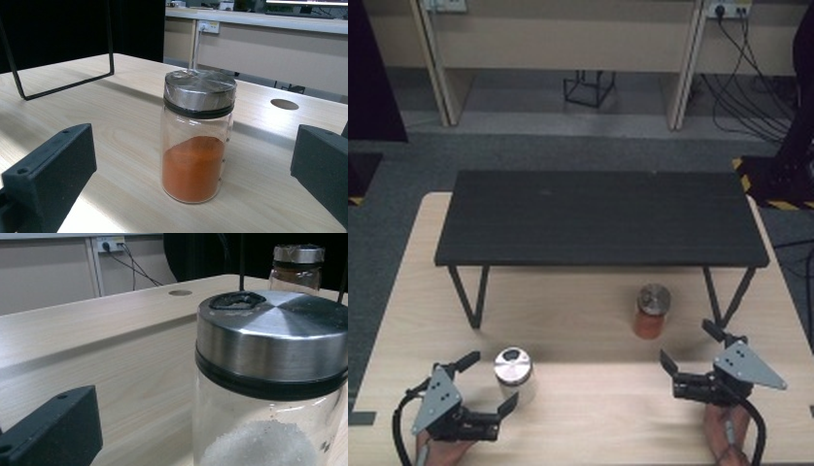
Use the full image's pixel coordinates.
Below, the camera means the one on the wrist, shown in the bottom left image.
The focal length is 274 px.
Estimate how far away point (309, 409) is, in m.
0.090
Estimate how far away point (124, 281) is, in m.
1.719
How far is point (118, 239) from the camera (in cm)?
158.1
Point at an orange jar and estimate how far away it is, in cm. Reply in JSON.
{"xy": [298, 265], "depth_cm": 30.8}
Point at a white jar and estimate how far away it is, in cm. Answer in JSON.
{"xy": [271, 411], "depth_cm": 8.9}
